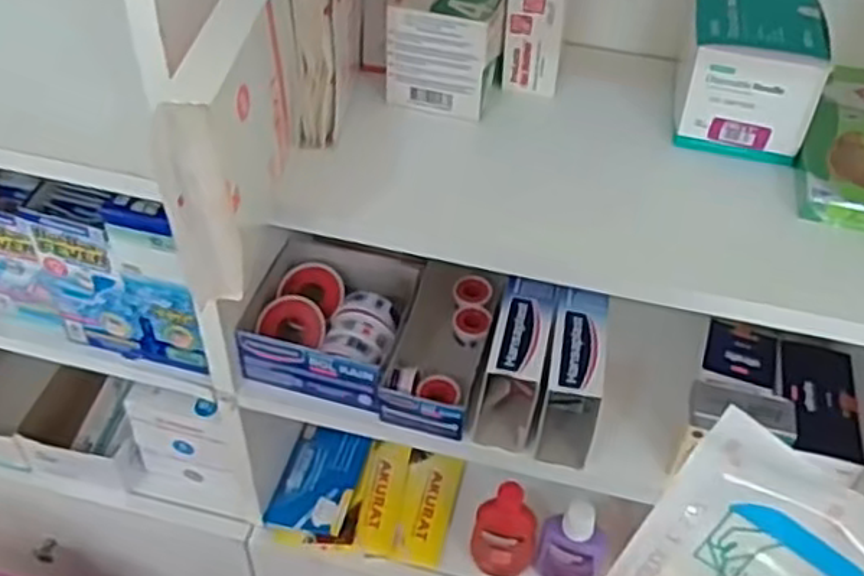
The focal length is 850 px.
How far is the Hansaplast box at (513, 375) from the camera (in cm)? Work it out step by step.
Endpoints: (535, 281), (497, 447)
True size ≈ 13.3 cm
Apparent size = √((535 − 497)² + (447 − 281)²) = 170 px
Distance = focal length × true size ÷ apparent size = 850 × 13.3 ÷ 170 = 66.5 cm
